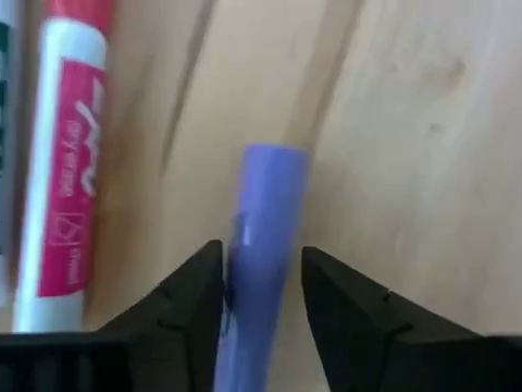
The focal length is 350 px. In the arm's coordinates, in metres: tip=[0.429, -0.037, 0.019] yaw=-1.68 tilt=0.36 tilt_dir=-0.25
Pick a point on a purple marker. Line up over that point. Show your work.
Purple marker: pixel (266, 207)
Spot straight below the gripper: (263, 260)
Offset right in the image ≈ -0.002 m
Offset up in the image ≈ 0.017 m
Image right, in the arm's axes = (cos(yaw), sin(yaw)) = (cos(-1.68), sin(-1.68)) = (-0.109, -0.994)
Image up, in the arm's axes = (-sin(yaw), cos(yaw)) = (0.994, -0.109)
Move = offset right × image right + offset up × image up = -0.002 × (-0.109, -0.994) + 0.017 × (0.994, -0.109) = (0.017, 0.000) m
New position = tip + move = (0.429, -0.037) + (0.017, 0.000) = (0.446, -0.037) m
Length of the move = √(0.017² + 0.000²) = 0.017 m
Lined up already (within 0.02 m)? 0.017 < 0.02, so yes
